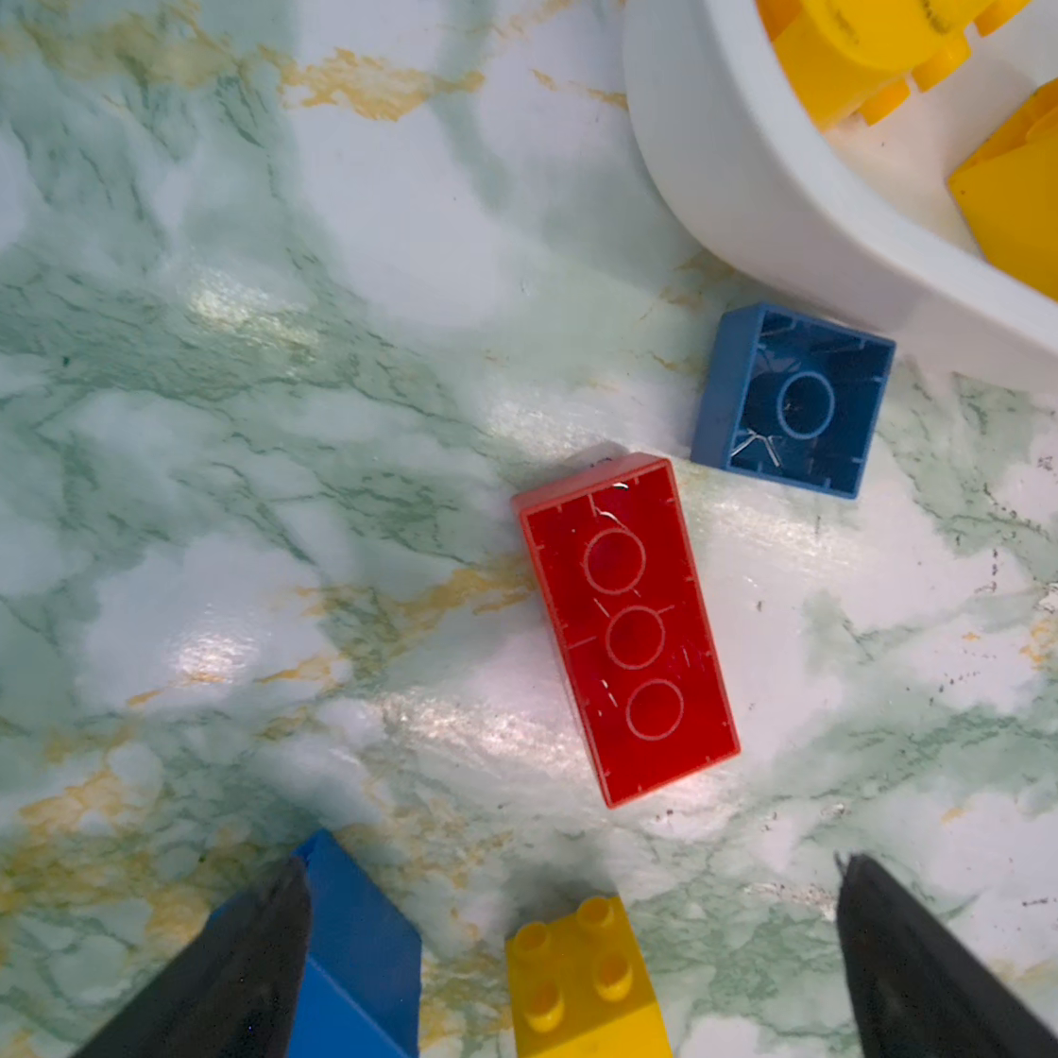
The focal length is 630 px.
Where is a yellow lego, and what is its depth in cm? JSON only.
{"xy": [590, 1012], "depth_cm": 13.9}
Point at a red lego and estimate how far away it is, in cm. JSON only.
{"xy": [626, 629], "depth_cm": 13.3}
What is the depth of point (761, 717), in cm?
16.9
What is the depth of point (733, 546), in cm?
15.9
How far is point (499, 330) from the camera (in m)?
0.139
